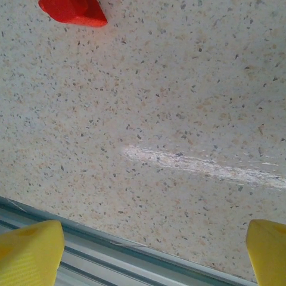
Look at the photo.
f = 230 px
Q1. Q: Based on the wrist camera image, which vertical direction must the end effector shift to point directly at the loose red brick at x=73, y=12?
A1. up

Q2. Work out how far left or right the loose red brick at x=73, y=12 is from the claw. (Unit: meters) Count right as positive.
A2. -0.048

Q3. Quick check: fingertips to the loose red brick at x=73, y=12, along the approach axis, how far? (Unit: meters)
A3. 0.089

